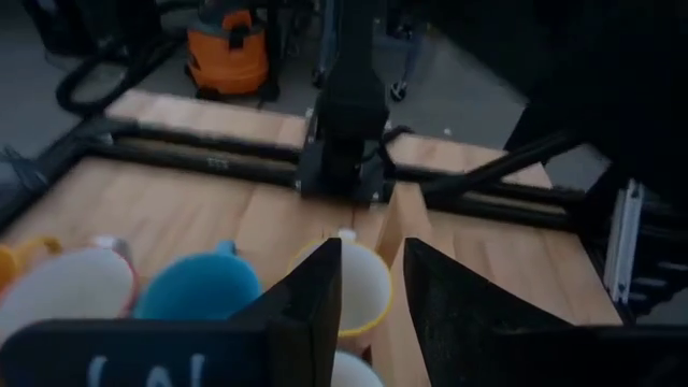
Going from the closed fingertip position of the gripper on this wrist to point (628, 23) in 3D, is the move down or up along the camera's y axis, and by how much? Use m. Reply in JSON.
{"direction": "up", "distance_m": 0.051}

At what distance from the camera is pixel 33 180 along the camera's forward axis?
421 millimetres

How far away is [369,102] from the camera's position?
39.6 cm

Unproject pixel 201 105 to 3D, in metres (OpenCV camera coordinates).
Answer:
(-0.257, -0.162, 0.614)

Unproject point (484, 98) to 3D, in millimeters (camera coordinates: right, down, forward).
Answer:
(1104, -793, 2776)

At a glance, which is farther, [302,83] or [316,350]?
[302,83]

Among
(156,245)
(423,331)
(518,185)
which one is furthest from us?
(518,185)

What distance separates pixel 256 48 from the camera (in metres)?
2.22

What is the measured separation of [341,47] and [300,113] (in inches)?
77.80

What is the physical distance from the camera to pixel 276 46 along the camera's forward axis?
7.851ft

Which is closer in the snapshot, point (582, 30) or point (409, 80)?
point (582, 30)

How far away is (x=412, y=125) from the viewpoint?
232.4cm

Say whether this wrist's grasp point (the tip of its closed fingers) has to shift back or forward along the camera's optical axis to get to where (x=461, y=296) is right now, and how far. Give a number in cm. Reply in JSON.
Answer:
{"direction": "back", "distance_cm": 4.1}

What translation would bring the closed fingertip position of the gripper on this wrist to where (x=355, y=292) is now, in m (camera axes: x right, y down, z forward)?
(-0.003, 0.054, 0.158)

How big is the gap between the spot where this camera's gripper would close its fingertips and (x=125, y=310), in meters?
0.21

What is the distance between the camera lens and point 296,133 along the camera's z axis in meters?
0.59

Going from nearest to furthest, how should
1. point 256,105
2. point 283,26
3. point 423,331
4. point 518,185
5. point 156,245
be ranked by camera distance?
1. point 423,331
2. point 156,245
3. point 518,185
4. point 256,105
5. point 283,26

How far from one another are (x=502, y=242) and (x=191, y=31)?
2259 millimetres

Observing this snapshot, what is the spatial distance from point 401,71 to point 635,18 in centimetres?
296.5

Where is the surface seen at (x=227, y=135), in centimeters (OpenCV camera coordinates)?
(-18.5, -9.5, 54.0)

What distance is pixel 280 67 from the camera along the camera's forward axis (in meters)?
2.69

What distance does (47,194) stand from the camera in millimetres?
432

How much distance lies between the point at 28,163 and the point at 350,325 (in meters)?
0.46

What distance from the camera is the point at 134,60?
7.914ft

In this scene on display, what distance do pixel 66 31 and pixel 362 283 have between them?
3.15 meters

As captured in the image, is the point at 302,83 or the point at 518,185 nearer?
the point at 518,185

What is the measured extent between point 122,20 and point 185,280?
2807mm
